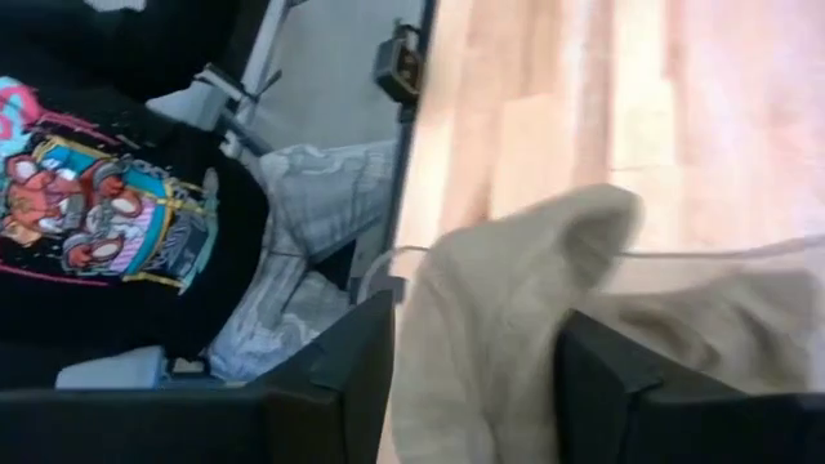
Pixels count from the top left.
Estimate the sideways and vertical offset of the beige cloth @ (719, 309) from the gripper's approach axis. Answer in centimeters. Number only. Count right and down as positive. 16.2, 6.6
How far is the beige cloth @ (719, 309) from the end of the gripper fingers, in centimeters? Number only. 20.5
